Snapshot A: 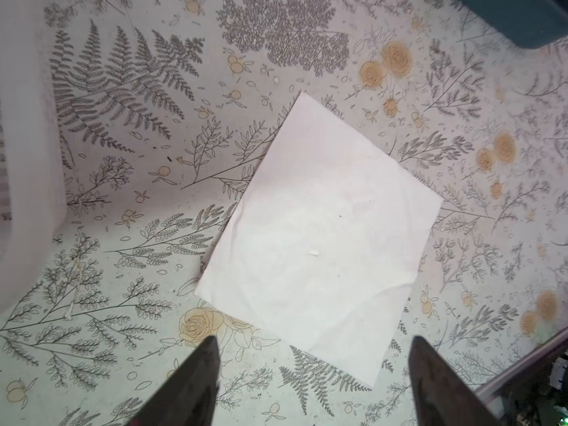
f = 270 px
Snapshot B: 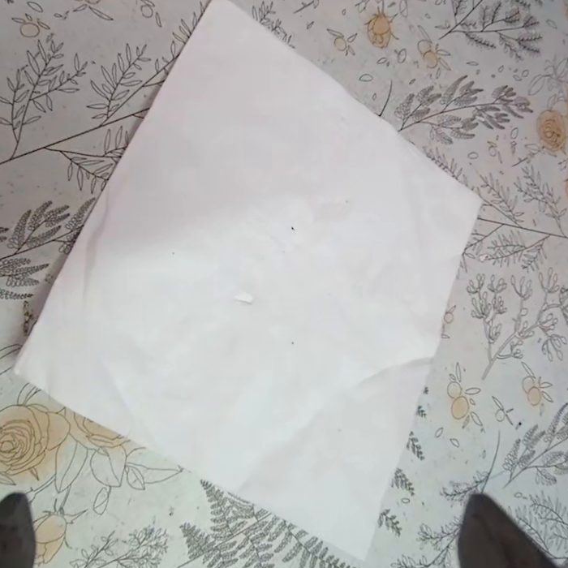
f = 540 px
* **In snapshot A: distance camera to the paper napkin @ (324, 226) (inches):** 10
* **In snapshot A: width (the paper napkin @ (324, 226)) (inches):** 8
